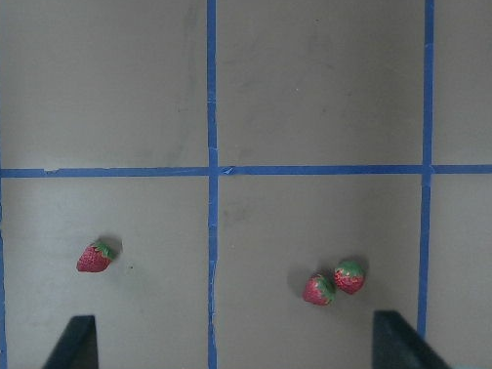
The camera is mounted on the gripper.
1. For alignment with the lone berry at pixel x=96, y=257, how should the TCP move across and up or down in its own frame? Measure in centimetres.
12.4 cm left / 7.9 cm down.
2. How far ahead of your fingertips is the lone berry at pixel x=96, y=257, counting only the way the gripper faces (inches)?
12.5 in.
